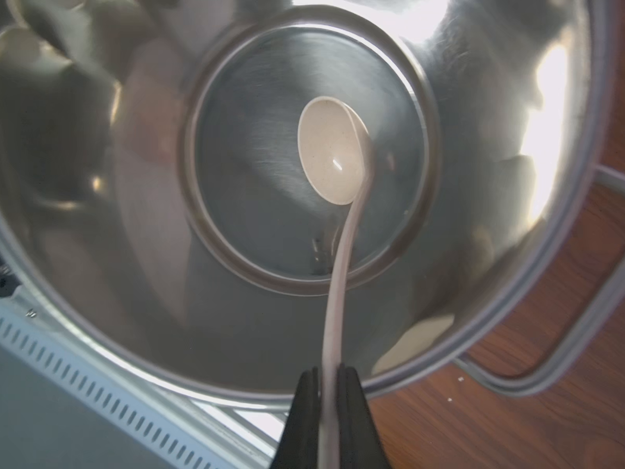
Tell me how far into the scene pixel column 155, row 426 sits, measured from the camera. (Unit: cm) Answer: 30.8
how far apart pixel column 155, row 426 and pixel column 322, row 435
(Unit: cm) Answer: 34.3
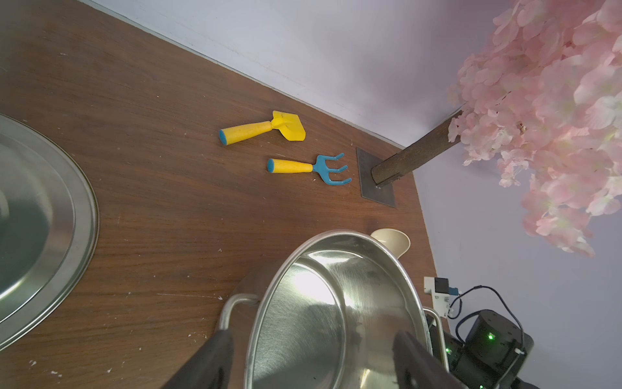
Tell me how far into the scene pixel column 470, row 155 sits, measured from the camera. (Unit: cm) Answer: 44.4
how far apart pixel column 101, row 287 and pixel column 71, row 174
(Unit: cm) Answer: 13.9
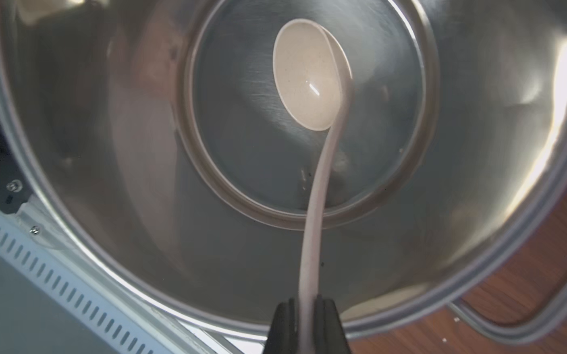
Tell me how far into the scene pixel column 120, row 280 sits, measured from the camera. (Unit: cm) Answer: 13.0
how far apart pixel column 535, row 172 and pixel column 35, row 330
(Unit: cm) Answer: 50.8
